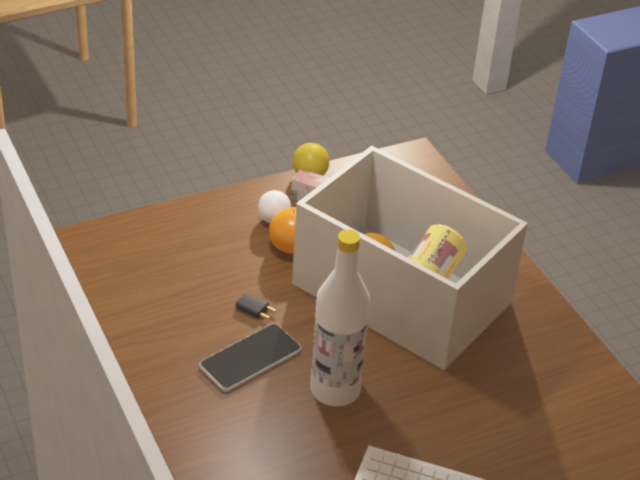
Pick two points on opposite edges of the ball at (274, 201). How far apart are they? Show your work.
Physical size ~ 5.3 cm
Endpoints: (260, 214), (284, 194)
Size in pixels = sqrt((284 - 260)**2 + (214 - 194)**2) = 31 px
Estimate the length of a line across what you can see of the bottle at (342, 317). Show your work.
Physical size ~ 7.2 cm
Endpoints: (316, 315), (367, 319)
Size in pixels = sqrt((367 - 316)**2 + (319 - 315)**2) = 51 px
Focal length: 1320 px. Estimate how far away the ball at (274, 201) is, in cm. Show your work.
Depth = focal length * physical size / size in pixels = 1320 * 5.3 / 31 = 225.7 cm
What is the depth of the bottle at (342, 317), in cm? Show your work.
Depth = focal length * physical size / size in pixels = 1320 * 7.2 / 51 = 186.4 cm
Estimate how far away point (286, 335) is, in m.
2.057
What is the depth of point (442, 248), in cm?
202.4
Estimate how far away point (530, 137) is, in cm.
384.6
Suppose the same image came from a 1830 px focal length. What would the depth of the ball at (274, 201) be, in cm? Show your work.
Depth = focal length * physical size / size in pixels = 1830 * 5.3 / 31 = 312.9 cm
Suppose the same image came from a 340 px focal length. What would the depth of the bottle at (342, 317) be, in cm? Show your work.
Depth = focal length * physical size / size in pixels = 340 * 7.2 / 51 = 48.0 cm
